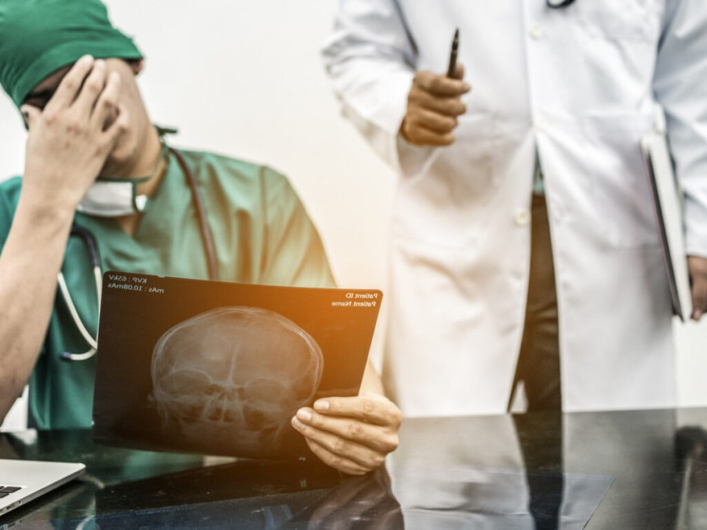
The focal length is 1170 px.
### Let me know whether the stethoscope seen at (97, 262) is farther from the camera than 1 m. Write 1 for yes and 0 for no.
1

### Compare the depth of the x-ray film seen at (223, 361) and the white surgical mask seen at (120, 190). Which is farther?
The white surgical mask, by depth.

